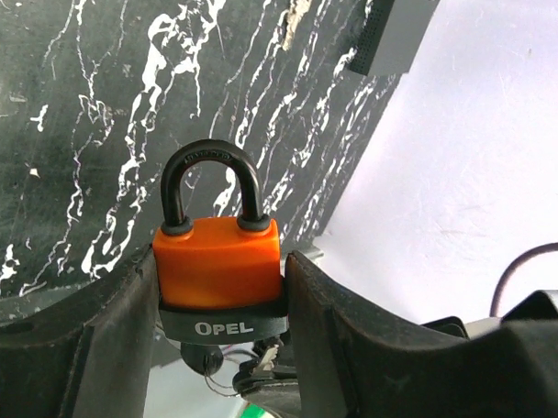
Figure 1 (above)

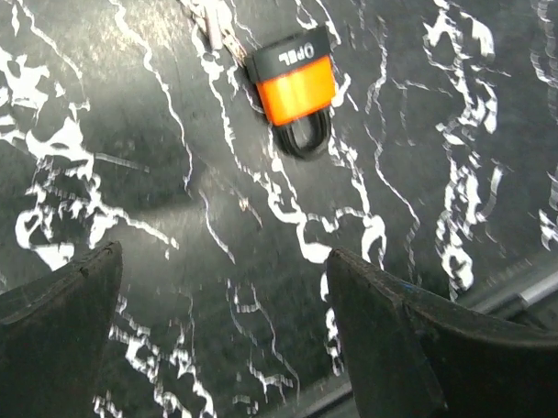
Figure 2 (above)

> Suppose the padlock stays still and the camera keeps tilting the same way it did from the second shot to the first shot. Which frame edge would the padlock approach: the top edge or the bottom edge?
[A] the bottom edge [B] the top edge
A
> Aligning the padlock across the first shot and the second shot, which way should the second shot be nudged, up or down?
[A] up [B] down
B
